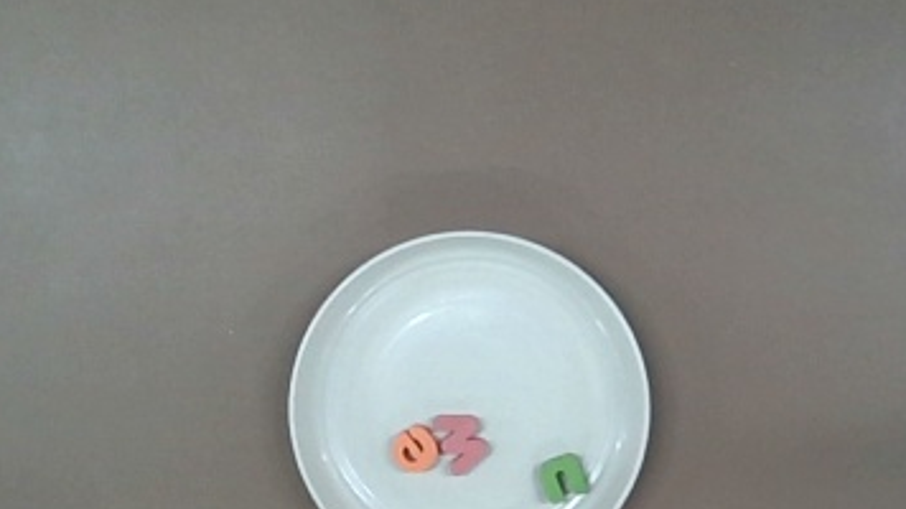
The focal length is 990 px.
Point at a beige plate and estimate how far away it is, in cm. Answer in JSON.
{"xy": [370, 357], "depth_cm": 55.3}
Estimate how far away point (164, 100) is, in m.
0.547
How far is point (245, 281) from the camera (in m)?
0.557
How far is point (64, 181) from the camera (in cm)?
55.2
